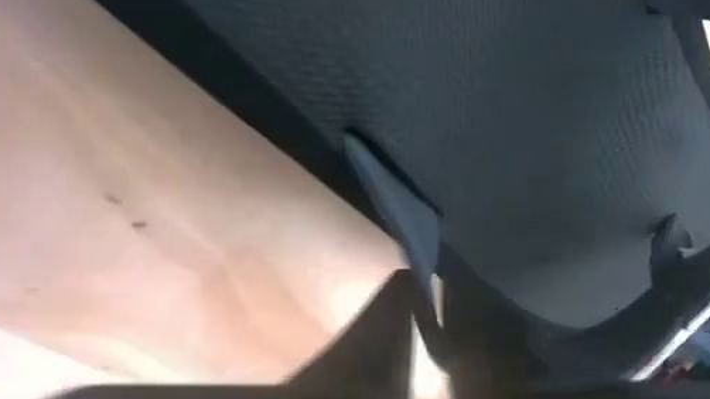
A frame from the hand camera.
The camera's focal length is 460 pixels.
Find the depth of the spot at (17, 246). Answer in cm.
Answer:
Depth: 8.7 cm.
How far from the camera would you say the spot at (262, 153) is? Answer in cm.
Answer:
That's 10.0 cm.
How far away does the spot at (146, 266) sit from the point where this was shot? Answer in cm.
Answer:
Roughly 10.1 cm.
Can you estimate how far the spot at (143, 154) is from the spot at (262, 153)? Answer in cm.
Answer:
That's roughly 2.3 cm.
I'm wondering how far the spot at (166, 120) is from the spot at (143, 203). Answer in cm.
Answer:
About 1.8 cm apart.
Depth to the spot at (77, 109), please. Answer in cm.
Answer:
Looks like 8.1 cm.
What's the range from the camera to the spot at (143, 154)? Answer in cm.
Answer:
That's 8.9 cm.
